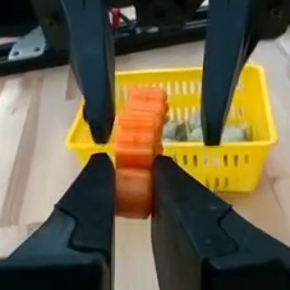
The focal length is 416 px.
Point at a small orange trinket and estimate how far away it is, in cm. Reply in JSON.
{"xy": [137, 153], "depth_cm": 10.1}
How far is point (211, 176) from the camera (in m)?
0.306
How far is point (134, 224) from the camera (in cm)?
30.9
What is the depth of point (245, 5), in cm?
12.1
